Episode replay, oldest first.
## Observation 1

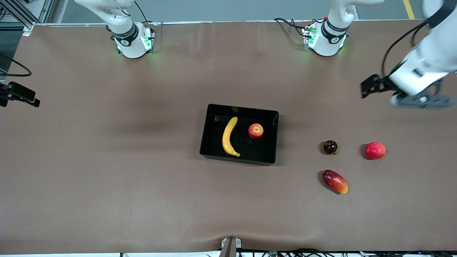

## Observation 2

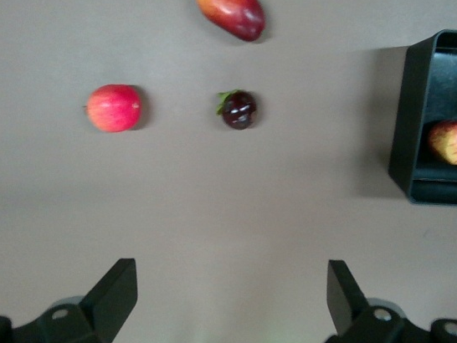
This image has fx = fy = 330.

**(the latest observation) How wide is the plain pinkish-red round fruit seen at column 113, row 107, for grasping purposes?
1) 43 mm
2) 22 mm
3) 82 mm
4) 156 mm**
3)

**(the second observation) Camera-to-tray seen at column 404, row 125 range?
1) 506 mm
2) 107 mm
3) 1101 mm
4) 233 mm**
1)

